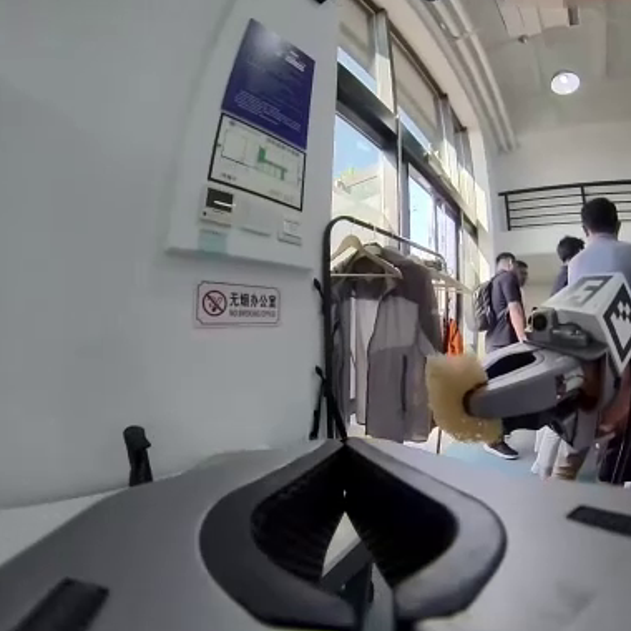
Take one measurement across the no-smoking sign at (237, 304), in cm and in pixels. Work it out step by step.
Actual span ≈ 11.3 cm
Opposite edges: (237, 284), (237, 326)
Span in the image = 326 - 284 = 42 px
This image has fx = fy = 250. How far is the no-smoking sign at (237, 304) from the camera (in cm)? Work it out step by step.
Depth = focal length * actual span / span in the image = 250 * 11.3 / 42 = 67.3 cm
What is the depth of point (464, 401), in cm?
18.3
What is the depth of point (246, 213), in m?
0.609
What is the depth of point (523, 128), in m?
3.595
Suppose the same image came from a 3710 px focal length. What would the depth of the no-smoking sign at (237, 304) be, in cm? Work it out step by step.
Depth = focal length * actual span / span in the image = 3710 * 11.3 / 42 = 998.2 cm
